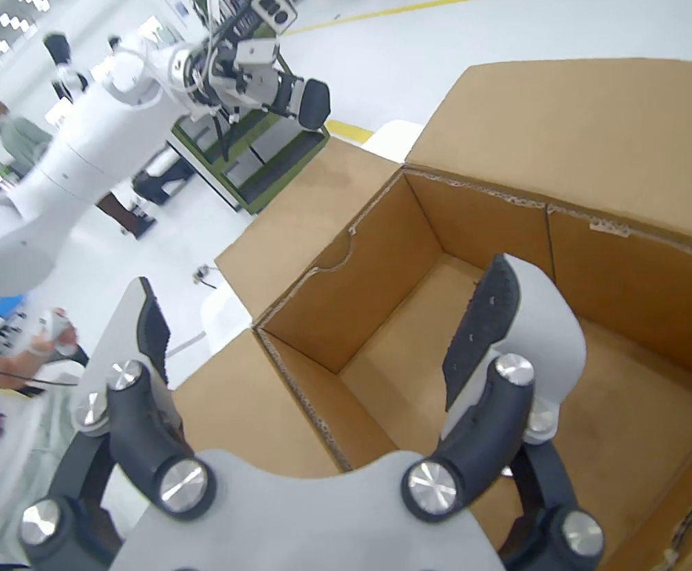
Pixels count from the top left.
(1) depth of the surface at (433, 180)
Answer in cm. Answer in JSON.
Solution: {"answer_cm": 31.5}
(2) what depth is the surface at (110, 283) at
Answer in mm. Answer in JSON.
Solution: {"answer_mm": 2491}
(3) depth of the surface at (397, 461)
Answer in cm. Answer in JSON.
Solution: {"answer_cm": 6.7}
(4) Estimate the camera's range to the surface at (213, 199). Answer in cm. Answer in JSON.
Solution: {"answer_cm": 240.9}
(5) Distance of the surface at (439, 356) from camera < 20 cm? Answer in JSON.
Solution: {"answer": false}
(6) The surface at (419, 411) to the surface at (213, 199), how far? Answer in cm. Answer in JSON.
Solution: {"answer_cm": 245.4}
